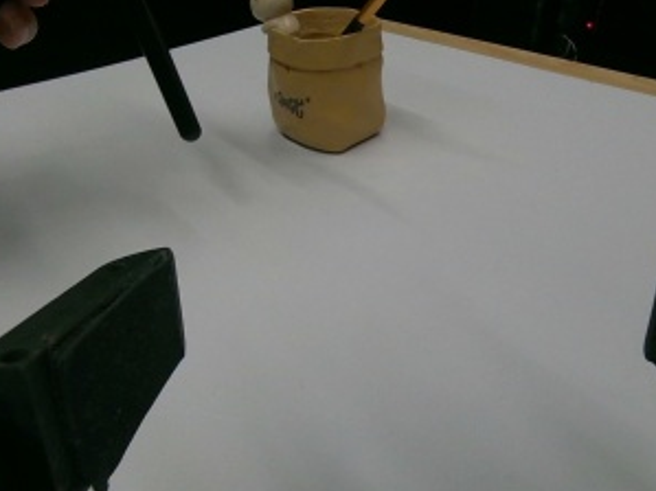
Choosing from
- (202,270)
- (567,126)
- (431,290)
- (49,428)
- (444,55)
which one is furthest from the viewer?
(444,55)

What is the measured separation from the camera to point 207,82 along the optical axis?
458 mm

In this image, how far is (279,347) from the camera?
20.1 centimetres

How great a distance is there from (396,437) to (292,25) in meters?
0.256

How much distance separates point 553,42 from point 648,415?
1.915 m

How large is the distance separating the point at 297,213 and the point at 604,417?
181 mm

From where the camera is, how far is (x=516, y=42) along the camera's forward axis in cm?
145.9

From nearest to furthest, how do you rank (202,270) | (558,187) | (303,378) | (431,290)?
(303,378), (431,290), (202,270), (558,187)

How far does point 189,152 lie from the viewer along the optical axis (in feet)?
1.139

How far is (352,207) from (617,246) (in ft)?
0.464

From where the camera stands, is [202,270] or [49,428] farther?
[202,270]

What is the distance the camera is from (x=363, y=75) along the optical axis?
0.996 ft

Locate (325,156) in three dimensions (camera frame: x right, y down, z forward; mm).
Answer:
(-1, -60, 325)

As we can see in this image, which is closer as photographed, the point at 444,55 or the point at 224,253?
the point at 224,253

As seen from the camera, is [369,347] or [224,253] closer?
[369,347]

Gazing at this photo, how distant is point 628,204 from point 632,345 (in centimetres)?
10.6

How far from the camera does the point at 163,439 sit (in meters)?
0.175

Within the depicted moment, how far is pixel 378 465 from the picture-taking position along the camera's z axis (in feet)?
0.514

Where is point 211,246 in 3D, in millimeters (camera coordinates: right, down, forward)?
(-61, 1, 260)

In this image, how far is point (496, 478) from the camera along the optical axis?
0.485 ft

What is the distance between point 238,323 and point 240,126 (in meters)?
0.206

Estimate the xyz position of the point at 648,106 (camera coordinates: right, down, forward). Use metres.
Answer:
(0.246, -0.107, 0.344)

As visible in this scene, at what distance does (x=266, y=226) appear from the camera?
0.268 metres
